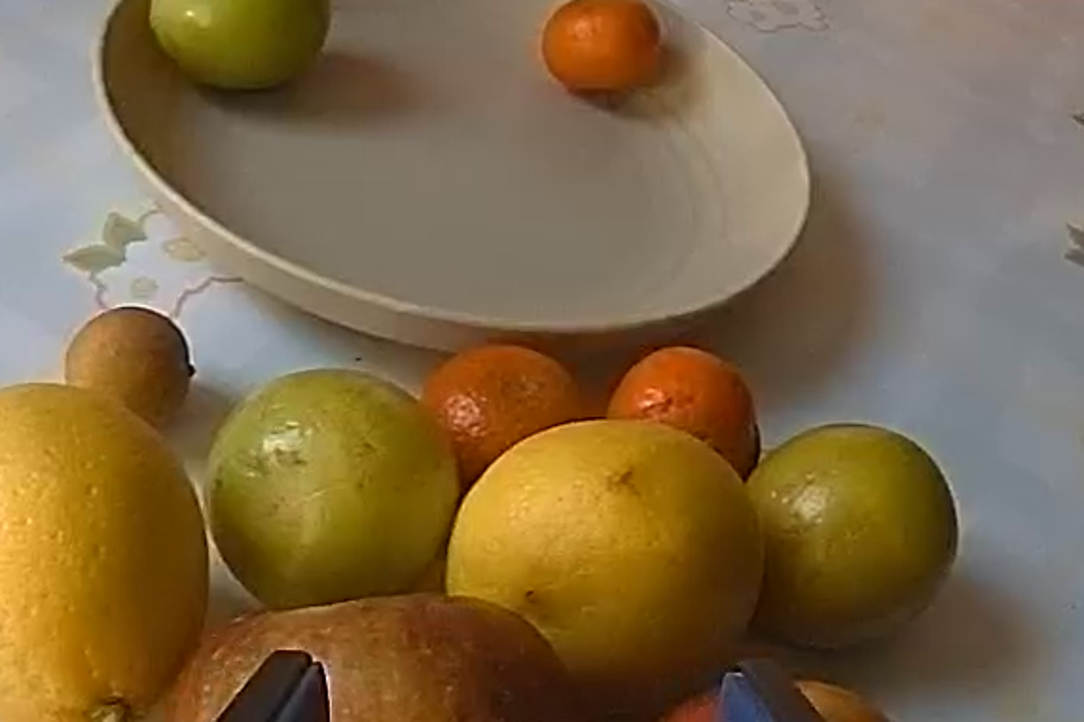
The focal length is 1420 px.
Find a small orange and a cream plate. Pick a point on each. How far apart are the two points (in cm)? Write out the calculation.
Small orange: pixel (686, 374), depth ≈ 29.5 cm
Cream plate: pixel (423, 186), depth ≈ 37.7 cm
Offset across the image ≈ 7.8 cm
Depth offset = 37.7 - 29.5 = 8.2 cm
Distance = √(offset across the image² + depth offset²) = √(7.8² + 8.2²) = 11.3 cm
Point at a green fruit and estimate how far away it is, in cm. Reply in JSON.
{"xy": [243, 14], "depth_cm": 36.3}
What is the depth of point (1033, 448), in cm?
36.7
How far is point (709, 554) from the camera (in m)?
0.238
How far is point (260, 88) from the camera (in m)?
0.378
